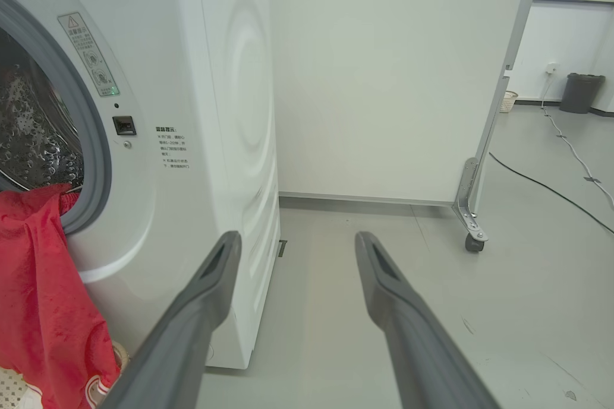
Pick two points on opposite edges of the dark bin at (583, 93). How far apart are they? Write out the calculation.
Actual span ≈ 38.5 cm
Endpoints: (565, 88), (594, 96)
Apparent span = √((594 − 565)² + (96 − 88)²) = 30 px
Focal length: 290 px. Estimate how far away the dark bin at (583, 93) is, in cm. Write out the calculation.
Depth = focal length × actual span / apparent span = 290 × 38.5 / 30 = 372.2 cm
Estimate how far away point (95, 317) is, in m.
0.44
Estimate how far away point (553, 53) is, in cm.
368.0
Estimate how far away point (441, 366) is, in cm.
6.2
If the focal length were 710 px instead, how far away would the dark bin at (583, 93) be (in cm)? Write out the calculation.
Depth = focal length × actual span / apparent span = 710 × 38.5 / 30 = 911.2 cm
